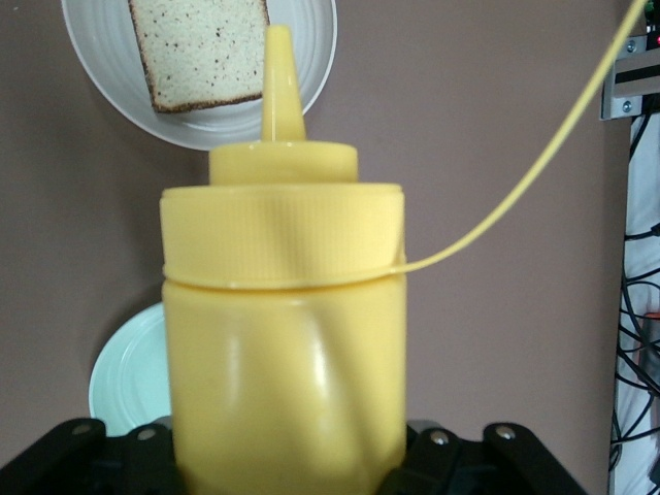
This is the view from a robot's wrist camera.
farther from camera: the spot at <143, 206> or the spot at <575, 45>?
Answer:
spot at <575, 45>
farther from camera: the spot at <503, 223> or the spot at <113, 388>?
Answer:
spot at <503, 223>
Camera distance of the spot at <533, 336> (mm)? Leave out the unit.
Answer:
482
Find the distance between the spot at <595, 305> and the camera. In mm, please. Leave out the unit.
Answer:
495
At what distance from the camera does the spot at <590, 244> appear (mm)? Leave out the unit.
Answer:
472
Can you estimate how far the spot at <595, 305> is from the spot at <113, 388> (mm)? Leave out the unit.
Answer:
547
